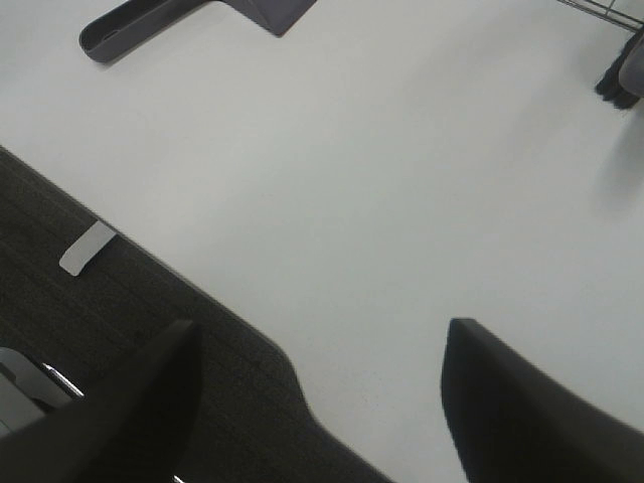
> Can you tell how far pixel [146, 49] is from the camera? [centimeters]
46.9 centimeters
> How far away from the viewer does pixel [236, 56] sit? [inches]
18.4 inches
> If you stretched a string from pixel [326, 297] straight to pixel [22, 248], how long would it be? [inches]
45.9 inches
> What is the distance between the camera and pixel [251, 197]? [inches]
15.7 inches
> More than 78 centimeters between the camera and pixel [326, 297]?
no
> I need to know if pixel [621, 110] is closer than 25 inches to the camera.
yes
